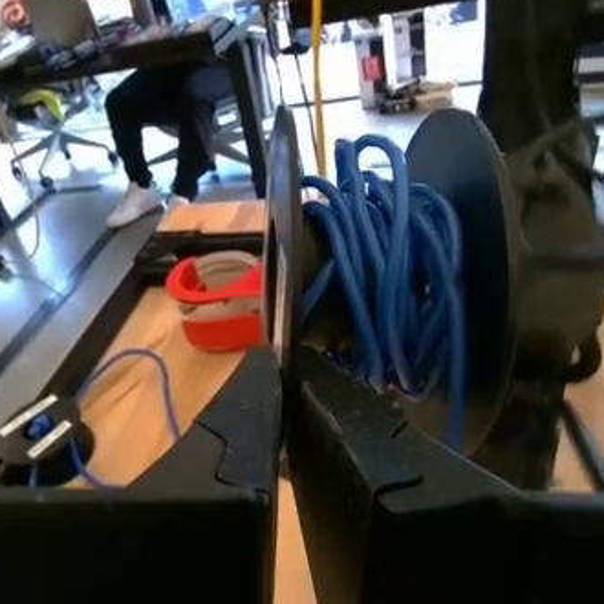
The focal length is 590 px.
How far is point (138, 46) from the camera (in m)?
2.007
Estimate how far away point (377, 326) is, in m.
0.123
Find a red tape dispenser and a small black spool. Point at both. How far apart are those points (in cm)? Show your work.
Red tape dispenser: pixel (220, 335), depth ≈ 50.9 cm
Small black spool: pixel (46, 427), depth ≈ 45.3 cm
Difference across the image ≈ 14.9 cm
Depth difference = 50.9 − 45.3 = 5.6 cm
Straight-line distance = √(difference across the image² + depth difference²) = √(14.9² + 5.6²) = 15.9 cm
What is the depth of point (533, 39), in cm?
26.9
